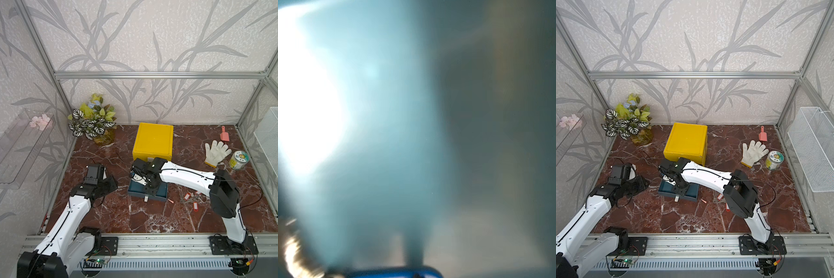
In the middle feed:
In this picture, how far from the camera is the point at x=306, y=84? A rough figure will do. Answer in a sentence. -> It's roughly 3 inches from the lens.
What distance is the point at x=334, y=58 from the camera at? A rough figure will do. Answer in a sentence. -> It's roughly 3 inches from the lens.
What's the spatial distance between the point at x=380, y=37 and the point at x=306, y=84? A rough figure will do. Tell me briefly. -> Straight line: 1 inch.
